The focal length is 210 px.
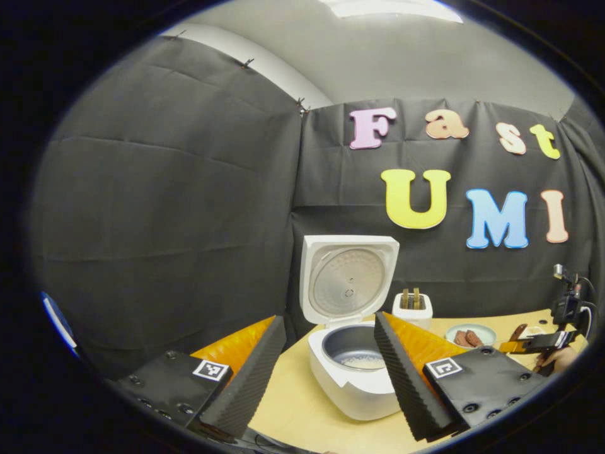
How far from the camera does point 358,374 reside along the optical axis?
26.1cm

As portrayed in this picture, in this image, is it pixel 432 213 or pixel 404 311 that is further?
pixel 432 213

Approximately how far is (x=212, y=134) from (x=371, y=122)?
0.873 m

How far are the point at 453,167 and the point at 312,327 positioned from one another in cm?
125.0

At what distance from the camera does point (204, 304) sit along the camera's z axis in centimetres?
68.4

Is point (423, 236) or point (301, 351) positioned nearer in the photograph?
point (301, 351)

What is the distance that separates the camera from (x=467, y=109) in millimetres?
636

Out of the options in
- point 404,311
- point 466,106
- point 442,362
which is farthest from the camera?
point 466,106

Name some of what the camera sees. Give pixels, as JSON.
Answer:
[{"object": "white rice cooker", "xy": [350, 384]}]

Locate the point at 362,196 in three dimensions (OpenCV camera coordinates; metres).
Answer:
(0.303, -0.178, 0.977)

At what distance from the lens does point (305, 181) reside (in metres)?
1.172

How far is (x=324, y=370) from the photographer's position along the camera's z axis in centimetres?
30.0

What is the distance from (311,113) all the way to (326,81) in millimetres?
1891

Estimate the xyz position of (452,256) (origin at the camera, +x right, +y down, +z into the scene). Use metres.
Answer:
(0.672, 0.154, 0.712)

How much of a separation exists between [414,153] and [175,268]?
1202 mm

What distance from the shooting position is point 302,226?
1136 millimetres

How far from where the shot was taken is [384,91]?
2.144 metres

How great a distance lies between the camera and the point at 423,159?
0.814 meters
